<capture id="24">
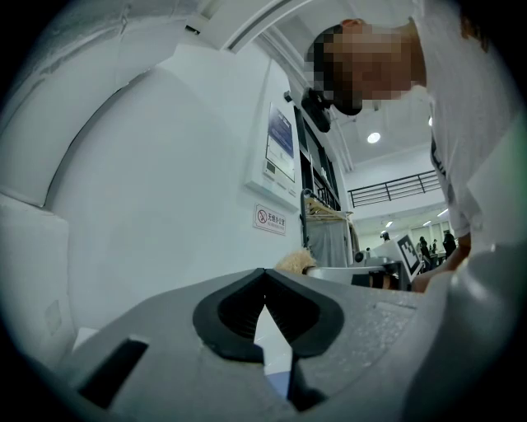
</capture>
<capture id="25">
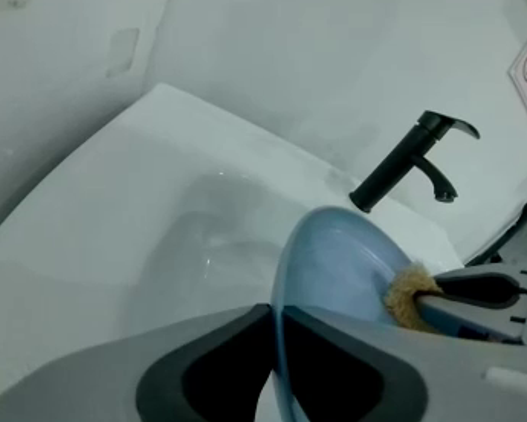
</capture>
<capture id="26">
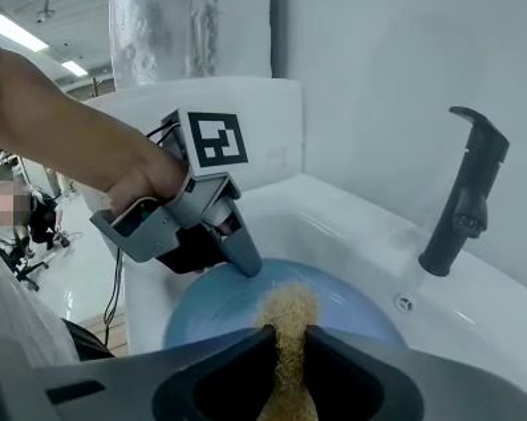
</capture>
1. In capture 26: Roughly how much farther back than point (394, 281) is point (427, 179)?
roughly 0.06 m
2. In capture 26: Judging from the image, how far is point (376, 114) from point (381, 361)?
roughly 0.39 m
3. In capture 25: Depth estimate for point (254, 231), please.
roughly 0.29 m
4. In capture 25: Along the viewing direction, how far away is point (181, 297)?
roughly 0.22 m
